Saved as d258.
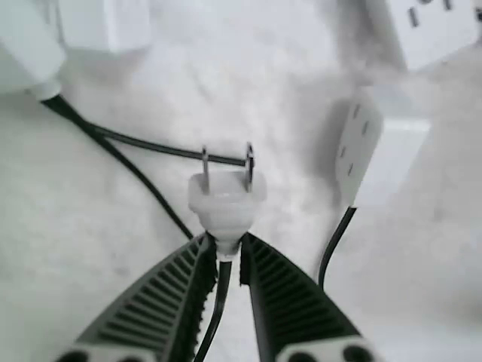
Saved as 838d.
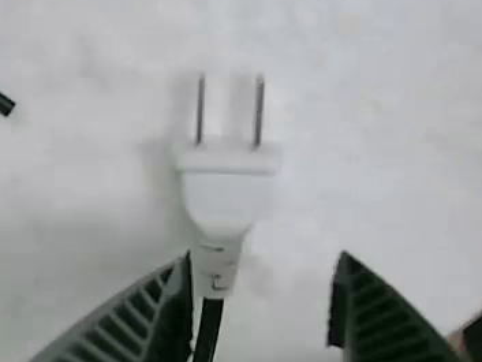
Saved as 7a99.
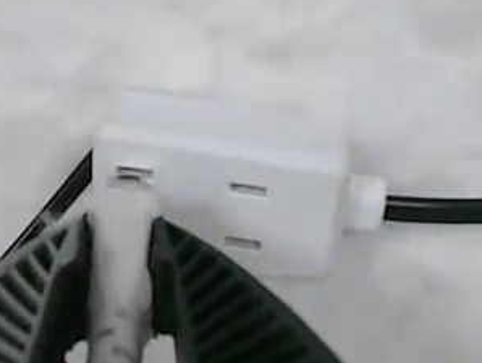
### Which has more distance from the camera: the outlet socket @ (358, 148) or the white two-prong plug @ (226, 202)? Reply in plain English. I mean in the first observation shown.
Of the white two-prong plug @ (226, 202) and the outlet socket @ (358, 148), the more distant from the viewpoint is the outlet socket.

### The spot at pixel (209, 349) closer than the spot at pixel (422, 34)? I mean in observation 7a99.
Yes.

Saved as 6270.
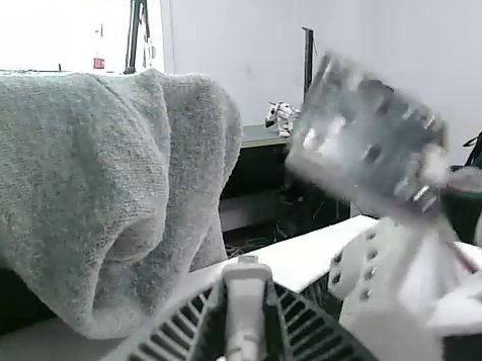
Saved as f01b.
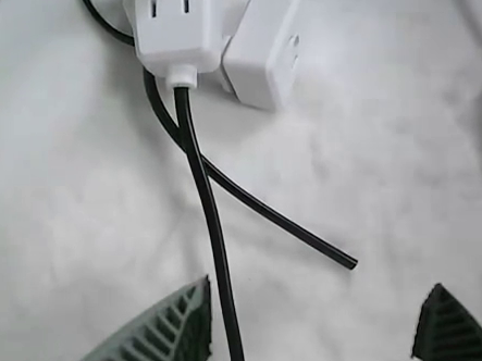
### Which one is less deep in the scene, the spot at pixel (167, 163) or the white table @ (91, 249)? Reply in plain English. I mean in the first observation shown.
Out of the spot at pixel (167, 163) and the white table @ (91, 249), closest to the camera is the spot at pixel (167, 163).

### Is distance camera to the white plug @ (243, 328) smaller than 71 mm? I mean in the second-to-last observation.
No.

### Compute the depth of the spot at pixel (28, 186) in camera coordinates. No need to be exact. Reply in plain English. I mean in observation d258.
The distance from the camera to the spot at pixel (28, 186) is 168 mm.

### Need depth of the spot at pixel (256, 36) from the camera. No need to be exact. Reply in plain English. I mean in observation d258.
The spot at pixel (256, 36) has a depth from the camera of 139 mm.

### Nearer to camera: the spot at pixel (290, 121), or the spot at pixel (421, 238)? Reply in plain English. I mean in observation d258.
Of the spot at pixel (290, 121) and the spot at pixel (421, 238), the shallower in depth is the spot at pixel (290, 121).

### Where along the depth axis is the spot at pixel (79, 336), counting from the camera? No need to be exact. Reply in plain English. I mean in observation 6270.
Along the camera's viewing axis, the spot at pixel (79, 336) is 404 mm out.

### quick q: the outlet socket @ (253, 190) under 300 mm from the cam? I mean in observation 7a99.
Yes.

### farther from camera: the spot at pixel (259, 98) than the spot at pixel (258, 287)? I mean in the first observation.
Yes.

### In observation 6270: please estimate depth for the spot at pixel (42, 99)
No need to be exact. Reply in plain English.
Measured from the camera, the spot at pixel (42, 99) is 378 mm away.

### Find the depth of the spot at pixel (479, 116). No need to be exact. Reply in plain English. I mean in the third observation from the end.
The spot at pixel (479, 116) is at a depth of 154 mm.

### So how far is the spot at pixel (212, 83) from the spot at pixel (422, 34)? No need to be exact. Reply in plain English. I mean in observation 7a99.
Measured in 3D, the distance from the spot at pixel (212, 83) to the spot at pixel (422, 34) is 43 mm.

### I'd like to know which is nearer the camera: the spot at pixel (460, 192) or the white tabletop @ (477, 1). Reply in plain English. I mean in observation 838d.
Between the spot at pixel (460, 192) and the white tabletop @ (477, 1), the lens is nearest to the white tabletop @ (477, 1).

